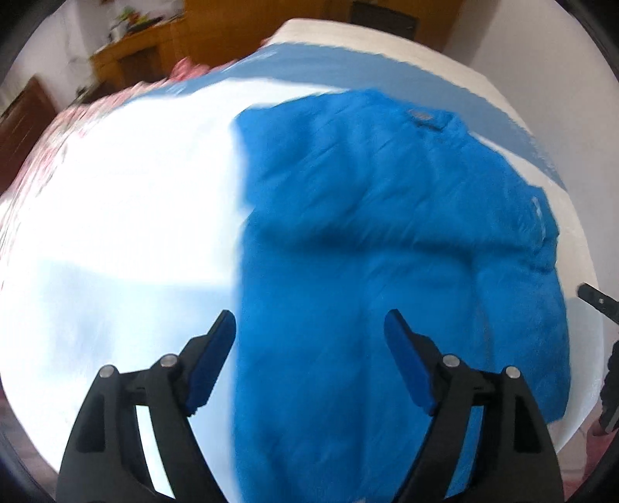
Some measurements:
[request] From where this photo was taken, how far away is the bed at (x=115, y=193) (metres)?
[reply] 0.225 m
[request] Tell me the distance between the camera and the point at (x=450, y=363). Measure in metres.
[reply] 0.068 m
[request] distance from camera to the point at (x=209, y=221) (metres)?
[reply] 0.216 m
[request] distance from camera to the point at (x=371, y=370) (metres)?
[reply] 0.163 m
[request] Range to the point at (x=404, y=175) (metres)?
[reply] 0.235 m
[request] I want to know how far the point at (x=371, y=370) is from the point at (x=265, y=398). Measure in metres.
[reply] 0.081 m
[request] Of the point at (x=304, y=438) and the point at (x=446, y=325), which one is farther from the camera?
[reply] The point at (x=446, y=325)
